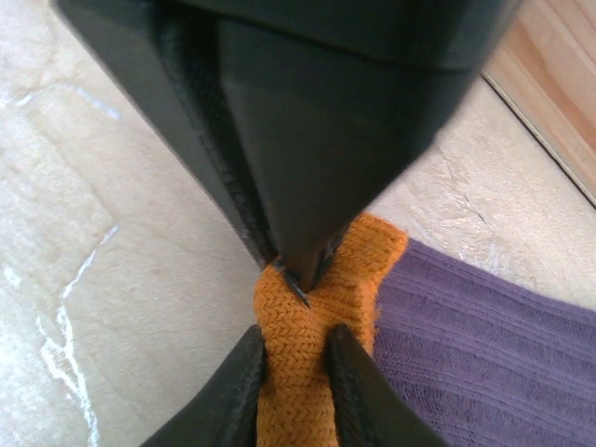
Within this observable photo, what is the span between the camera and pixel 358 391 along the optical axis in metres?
0.060

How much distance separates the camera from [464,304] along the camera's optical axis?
12.1cm

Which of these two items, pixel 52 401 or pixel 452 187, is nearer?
pixel 52 401

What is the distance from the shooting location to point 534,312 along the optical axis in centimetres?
13.3

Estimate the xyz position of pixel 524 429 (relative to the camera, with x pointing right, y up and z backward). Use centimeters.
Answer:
(6.8, -6.2, -10.8)

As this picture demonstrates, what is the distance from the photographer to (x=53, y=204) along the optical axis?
96 millimetres

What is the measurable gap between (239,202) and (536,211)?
15.0 centimetres

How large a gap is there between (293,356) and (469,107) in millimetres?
147

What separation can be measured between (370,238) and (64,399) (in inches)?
3.32

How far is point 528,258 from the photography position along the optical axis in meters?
0.149

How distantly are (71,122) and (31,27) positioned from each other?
3.5cm

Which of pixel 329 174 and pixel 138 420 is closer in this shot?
pixel 329 174

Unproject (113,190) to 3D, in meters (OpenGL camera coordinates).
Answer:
(-0.051, 0.009, -0.102)

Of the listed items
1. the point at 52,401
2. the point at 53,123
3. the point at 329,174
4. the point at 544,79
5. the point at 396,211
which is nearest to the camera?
the point at 329,174

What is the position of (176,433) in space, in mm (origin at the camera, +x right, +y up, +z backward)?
(-17, -30, -51)

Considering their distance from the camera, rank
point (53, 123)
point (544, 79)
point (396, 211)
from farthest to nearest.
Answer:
point (544, 79)
point (396, 211)
point (53, 123)

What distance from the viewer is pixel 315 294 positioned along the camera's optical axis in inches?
3.61

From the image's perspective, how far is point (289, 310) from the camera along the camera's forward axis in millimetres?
84

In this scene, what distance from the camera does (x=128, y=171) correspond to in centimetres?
10.6

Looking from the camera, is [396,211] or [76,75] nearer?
[76,75]

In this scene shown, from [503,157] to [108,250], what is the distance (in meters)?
0.164

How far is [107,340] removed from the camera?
0.090 m

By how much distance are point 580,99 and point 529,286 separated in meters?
0.084
